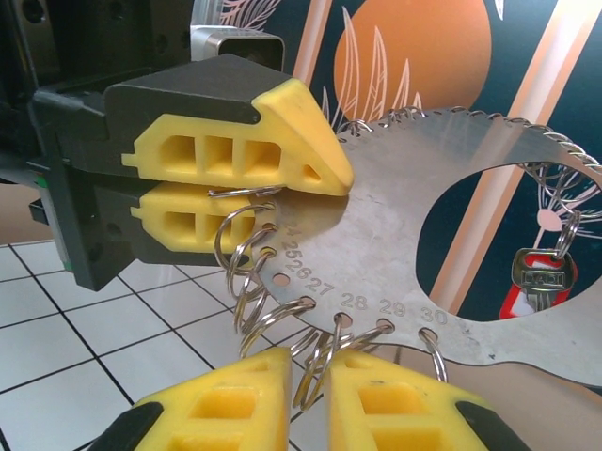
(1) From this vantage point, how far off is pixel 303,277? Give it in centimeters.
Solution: 10.2 centimeters.
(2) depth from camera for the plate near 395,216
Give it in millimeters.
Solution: 123 millimeters.
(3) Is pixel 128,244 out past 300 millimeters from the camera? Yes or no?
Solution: No.
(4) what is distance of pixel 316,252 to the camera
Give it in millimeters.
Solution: 108 millimeters.
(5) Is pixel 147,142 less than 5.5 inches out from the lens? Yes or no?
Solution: Yes.
